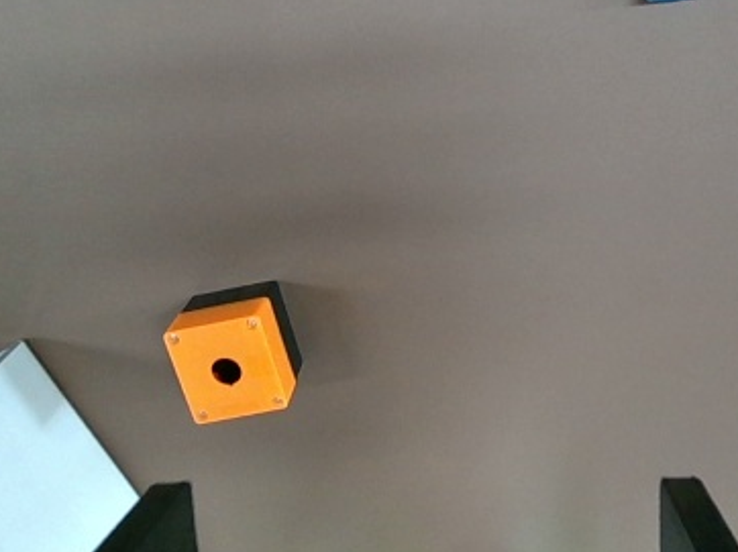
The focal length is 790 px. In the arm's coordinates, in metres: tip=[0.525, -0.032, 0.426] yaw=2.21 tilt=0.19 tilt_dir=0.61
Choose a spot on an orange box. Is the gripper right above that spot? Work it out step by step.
Orange box: at (233, 347)
Going straight down, the gripper lands at: (462, 111)
Gap right in the picture ≈ -0.165 m
Gap up in the picture ≈ -0.159 m
Picture right, in the arm's axes = (cos(yaw), sin(yaw)) = (cos(2.21), sin(2.21)) = (-0.597, 0.803)
Picture up, in the arm's axes = (-sin(yaw), cos(yaw)) = (-0.803, -0.597)
Move = gap right × picture right + gap up × picture up = -0.165 × (-0.597, 0.803) + (-0.159) × (-0.803, -0.597) = (0.226, -0.038) m
New position = tip + move = (0.525, -0.032) + (0.226, -0.038) = (0.751, -0.070) m
Length of the move = √(0.226² + (-0.038)²) = 0.229 m
Lined up (within 0.02 m)? 0.229 ≥ 0.02, so no
